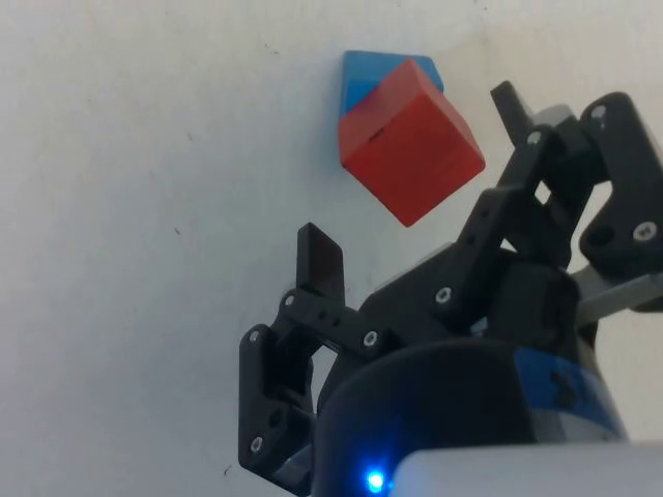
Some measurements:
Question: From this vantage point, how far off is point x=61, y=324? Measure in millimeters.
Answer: 468 mm from the camera.

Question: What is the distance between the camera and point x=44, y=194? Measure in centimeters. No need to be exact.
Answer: It's roughly 41 cm from the lens.

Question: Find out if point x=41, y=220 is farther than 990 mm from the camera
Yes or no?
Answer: no

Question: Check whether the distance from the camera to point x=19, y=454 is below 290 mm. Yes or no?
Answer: no

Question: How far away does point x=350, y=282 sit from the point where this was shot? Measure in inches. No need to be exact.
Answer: I'd say 18 in.

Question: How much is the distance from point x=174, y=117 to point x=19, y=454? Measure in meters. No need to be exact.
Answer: The distance is about 0.35 m.

